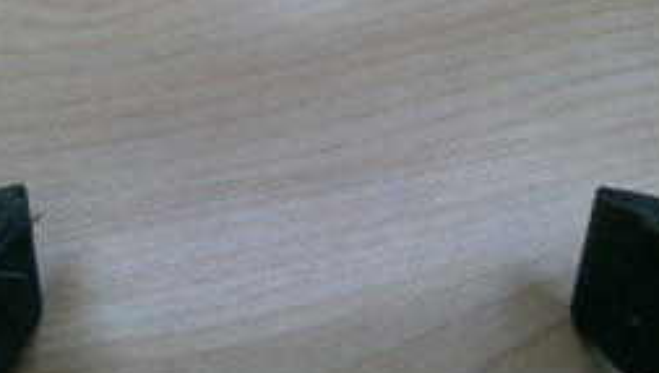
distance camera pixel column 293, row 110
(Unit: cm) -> 11.5 centimeters
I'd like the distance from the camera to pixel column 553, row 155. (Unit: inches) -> 4.6 inches
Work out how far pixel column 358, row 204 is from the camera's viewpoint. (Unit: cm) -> 10.7 centimeters
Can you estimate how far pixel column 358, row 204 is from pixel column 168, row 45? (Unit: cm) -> 5.3 centimeters
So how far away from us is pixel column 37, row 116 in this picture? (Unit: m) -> 0.107 meters
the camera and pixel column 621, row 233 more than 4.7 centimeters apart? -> yes
